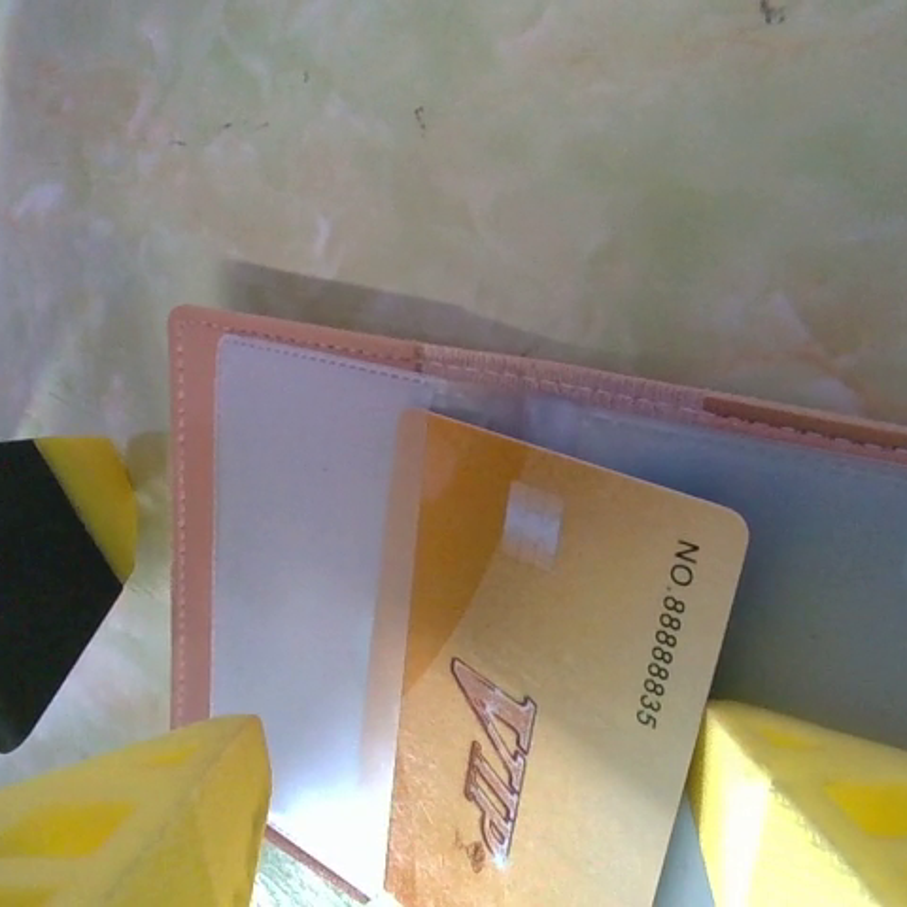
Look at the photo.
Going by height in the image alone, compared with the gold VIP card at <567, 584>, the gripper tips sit lower.
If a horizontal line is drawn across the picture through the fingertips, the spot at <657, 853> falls below it.
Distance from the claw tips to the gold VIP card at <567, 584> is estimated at 0.02 metres.
